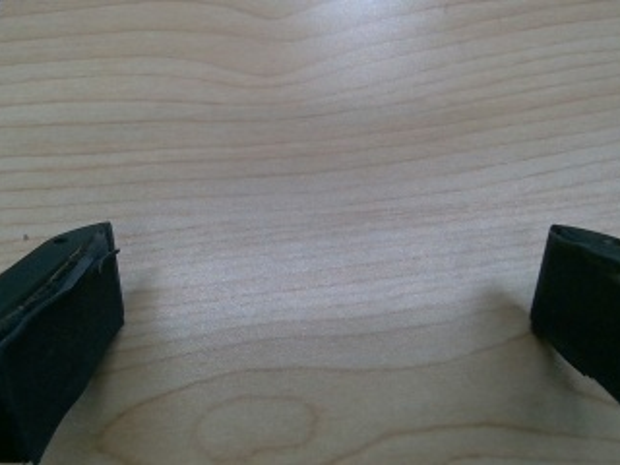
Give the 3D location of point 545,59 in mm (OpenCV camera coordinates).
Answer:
(74, -55, 137)

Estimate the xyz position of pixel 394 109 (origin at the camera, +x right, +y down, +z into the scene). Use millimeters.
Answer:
(25, -37, 126)

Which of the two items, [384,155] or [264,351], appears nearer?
[264,351]

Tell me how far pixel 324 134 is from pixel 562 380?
0.274 ft

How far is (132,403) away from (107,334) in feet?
0.055

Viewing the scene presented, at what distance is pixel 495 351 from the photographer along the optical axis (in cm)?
9.8

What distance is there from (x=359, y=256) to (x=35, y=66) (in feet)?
0.388

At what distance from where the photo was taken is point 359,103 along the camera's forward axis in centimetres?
12.6

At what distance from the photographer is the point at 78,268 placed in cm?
6.9

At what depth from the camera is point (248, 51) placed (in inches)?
5.27

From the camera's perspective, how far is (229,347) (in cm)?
9.5

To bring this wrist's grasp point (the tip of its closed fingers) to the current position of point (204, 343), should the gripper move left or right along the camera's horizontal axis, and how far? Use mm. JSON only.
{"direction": "left", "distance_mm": 27}

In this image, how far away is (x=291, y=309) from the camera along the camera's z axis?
0.325 feet

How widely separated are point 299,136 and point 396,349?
0.063 metres

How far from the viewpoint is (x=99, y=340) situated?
0.078m

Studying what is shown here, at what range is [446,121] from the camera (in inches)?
4.93

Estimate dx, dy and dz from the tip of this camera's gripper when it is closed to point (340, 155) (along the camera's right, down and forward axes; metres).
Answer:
(0.005, -0.028, 0.005)

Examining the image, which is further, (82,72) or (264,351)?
(82,72)

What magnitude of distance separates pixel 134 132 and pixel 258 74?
0.042 meters

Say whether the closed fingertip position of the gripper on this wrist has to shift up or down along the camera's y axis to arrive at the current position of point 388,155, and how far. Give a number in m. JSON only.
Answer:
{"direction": "up", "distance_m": 0.028}

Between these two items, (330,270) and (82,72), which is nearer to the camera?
(330,270)

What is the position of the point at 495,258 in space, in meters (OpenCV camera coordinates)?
(0.046, 0.006, 0.107)

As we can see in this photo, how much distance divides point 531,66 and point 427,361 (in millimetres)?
100

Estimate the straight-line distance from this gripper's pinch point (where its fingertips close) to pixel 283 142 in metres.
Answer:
0.034

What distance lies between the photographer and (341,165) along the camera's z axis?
0.383 feet
